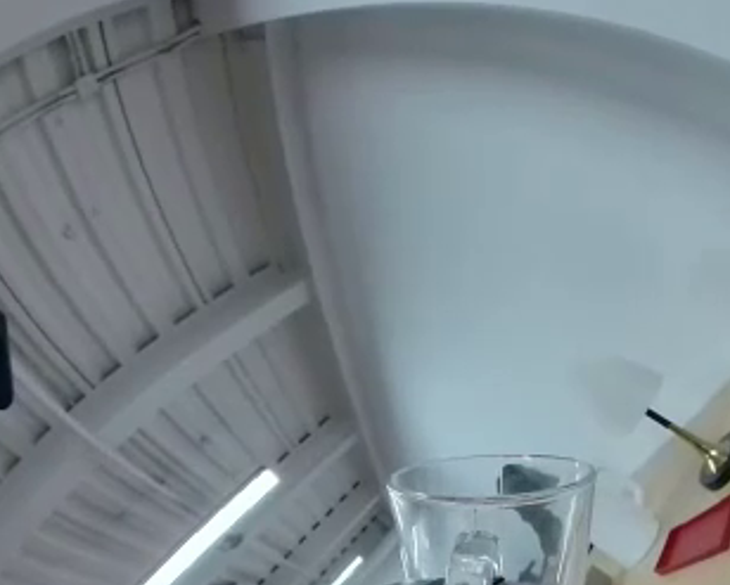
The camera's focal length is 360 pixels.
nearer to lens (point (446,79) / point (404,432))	Point (446,79).
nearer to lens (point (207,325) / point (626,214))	Point (626,214).
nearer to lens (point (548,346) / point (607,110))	Point (607,110).
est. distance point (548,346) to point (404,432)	1.935 m.
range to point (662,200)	0.704 m.
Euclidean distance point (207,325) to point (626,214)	2.095 m.
